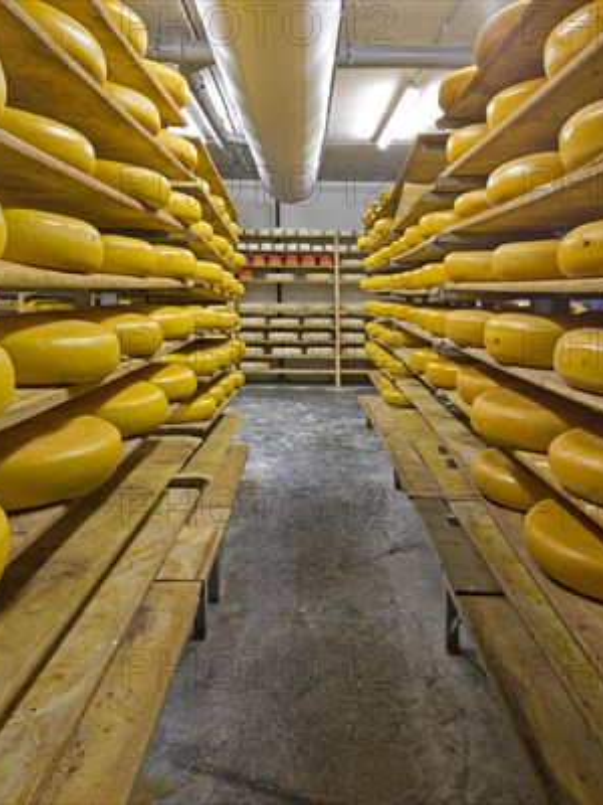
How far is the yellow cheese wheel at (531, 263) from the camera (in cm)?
215.8
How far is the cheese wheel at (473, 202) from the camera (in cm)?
288.9
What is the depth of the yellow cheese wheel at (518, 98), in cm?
240.0
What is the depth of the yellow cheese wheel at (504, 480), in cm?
238.3
